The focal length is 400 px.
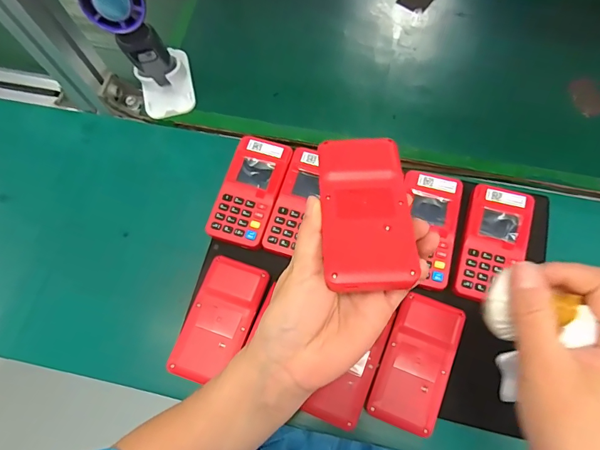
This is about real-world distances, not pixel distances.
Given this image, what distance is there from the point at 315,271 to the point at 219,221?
197 millimetres

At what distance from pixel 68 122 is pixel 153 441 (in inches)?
16.22

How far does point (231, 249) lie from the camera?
16.91 inches

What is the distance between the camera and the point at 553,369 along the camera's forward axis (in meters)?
0.201

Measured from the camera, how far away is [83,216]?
47.8 cm

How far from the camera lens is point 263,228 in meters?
0.420

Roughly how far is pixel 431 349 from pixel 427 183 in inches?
6.71

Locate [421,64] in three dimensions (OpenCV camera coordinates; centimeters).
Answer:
(15.2, -19.7, 50.0)

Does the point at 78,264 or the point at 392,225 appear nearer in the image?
the point at 392,225

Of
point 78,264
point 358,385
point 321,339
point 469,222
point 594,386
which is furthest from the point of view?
point 78,264

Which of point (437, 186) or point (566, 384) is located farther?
point (437, 186)

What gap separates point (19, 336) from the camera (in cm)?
43.7

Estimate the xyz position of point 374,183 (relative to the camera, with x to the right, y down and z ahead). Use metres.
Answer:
(0.055, -0.029, 0.286)

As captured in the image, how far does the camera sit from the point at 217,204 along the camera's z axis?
0.434 m

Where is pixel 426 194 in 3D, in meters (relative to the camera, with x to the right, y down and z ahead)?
(0.134, -0.031, 0.413)

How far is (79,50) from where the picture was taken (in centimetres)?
47.2

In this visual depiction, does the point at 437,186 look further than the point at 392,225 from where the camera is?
Yes

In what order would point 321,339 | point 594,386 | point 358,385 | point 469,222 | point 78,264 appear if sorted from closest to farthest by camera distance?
point 594,386
point 321,339
point 358,385
point 469,222
point 78,264

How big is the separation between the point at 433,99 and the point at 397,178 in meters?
0.242

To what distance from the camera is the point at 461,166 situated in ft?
1.469

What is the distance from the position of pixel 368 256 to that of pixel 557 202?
310 millimetres

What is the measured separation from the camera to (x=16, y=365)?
3.591 feet

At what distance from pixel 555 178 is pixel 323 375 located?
1.151 ft
